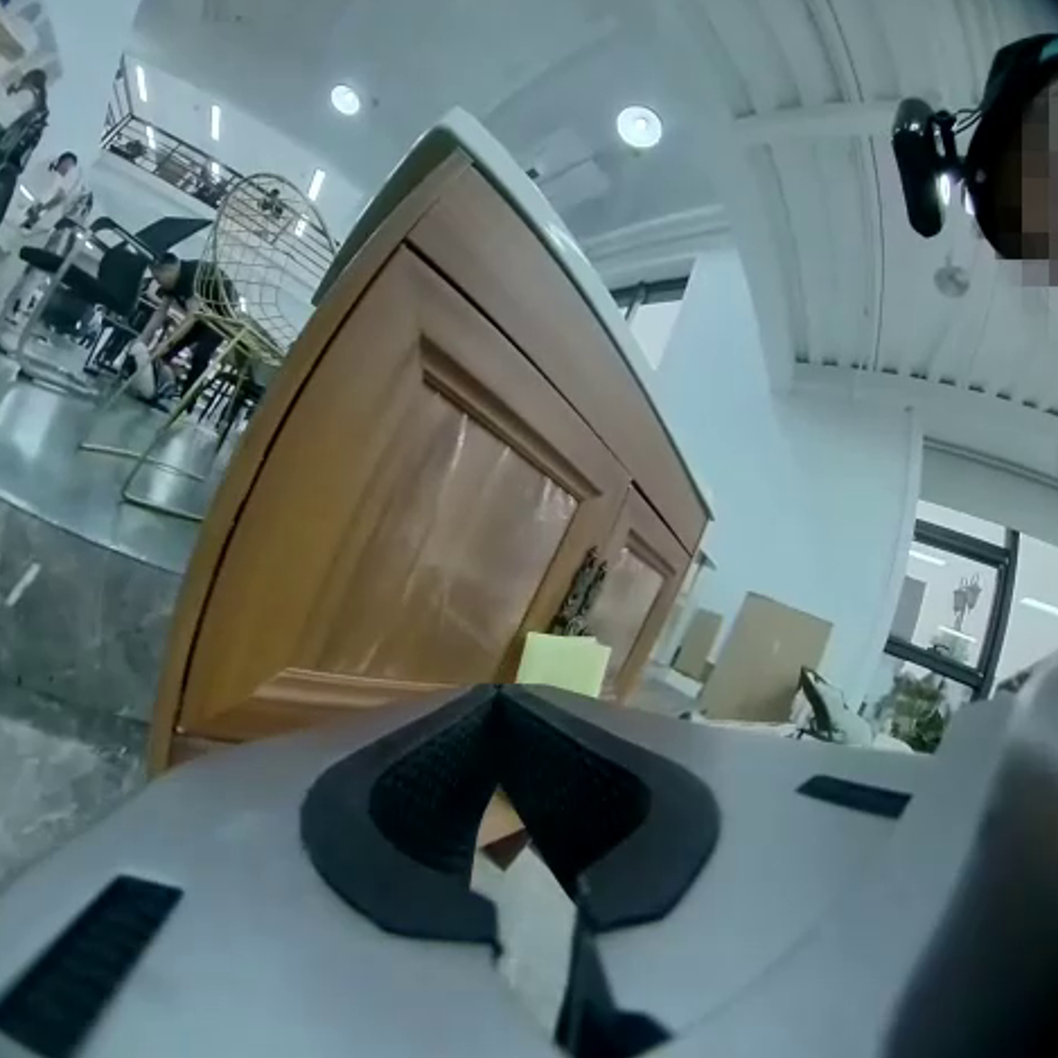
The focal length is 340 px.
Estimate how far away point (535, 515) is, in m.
0.253
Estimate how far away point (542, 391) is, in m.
0.218
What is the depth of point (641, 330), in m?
3.833
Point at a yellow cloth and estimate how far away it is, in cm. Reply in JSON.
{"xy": [569, 664], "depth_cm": 27.2}
